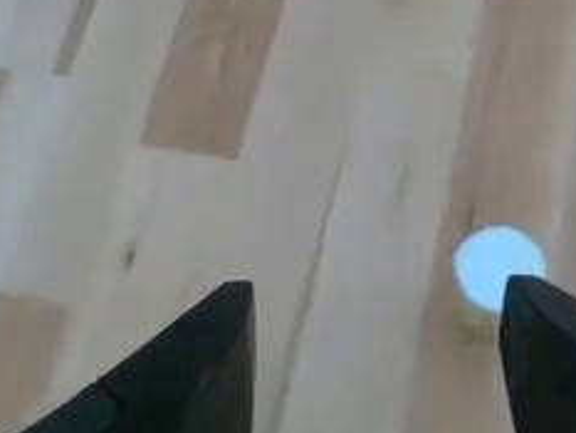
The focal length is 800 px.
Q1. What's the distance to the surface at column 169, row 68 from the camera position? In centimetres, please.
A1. 35.7 cm.

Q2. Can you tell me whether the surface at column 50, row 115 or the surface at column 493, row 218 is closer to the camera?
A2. The surface at column 493, row 218.

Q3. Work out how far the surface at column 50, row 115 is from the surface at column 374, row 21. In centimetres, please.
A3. 15.1 cm.

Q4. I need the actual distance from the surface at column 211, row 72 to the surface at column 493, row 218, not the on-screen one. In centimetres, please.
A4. 13.8 cm.

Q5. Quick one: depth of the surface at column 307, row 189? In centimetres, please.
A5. 32.6 cm.

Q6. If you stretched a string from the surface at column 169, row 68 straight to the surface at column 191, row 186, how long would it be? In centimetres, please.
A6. 5.9 cm.

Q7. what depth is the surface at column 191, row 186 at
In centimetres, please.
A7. 33.6 cm.

